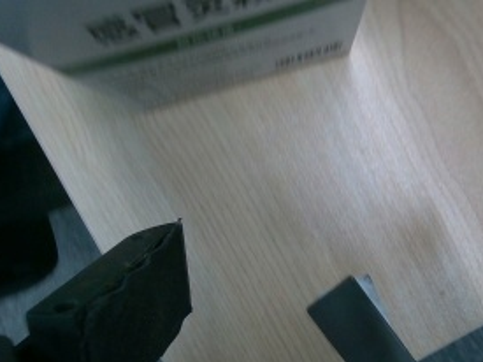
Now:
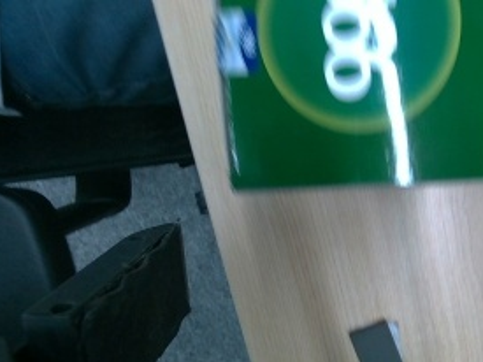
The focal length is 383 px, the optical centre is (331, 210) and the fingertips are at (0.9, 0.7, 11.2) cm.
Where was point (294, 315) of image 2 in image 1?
[223, 305]
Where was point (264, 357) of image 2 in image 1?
out of view
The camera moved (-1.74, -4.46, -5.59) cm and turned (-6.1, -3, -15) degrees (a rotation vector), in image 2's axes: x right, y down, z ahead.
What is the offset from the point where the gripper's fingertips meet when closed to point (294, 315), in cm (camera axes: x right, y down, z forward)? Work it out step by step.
In image 1: (223, 305)
Lens distortion: small
Without the rotation = (223, 305) rotated by (6.1, 3, 15) degrees = (231, 235)
Disparity in y = 235 - 315 = -80 px
Pixels from centre = 235 - 210 = 25 px
Depth = (focal length × move down - pixels from centre × move ahead) / disparity = (383 × (-4.46) - 25 × (-5.59)) / (-80) = (-1708.18 - (-139.75)) / (-80) = -1568.43 / (-80) = 19.6 cm
Right of the camera = (x - centre x) × depth / focal length = (294 - 331) × 19.6 / 383 = -1.9 cm
Down from the camera = (y - centre y) × depth / focal length = (315 - 210) × 19.6 / 383 = 5.4 cm
Offset = (right, down, depth) - fingertips = (-1.9, 5.4, 19.6) - (0.9, 0.7, 11.2) = (-2.8, 4.7, 8.4) cm
Would the fingertips close on that exact spot? no
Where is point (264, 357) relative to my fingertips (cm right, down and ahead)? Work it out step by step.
In image 1: out of view, so can't triangulate
Depth ≈ 19.7 cm
Right of the camera = (x - centre x) × depth / focal length = (264 - 331) × 19.7 / 383 = -3.4 cm
Down from the camera = (y - centre y) × depth / focal length = (357 - 210) × 19.7 / 383 = 7.6 cm
Offset = (right, down, depth) - fingertips = (-3.4, 7.6, 19.7) - (0.9, 0.7, 11.2) = (-4.3, 6.9, 8.5) cm
Would the fingertips close on that exact spot? no
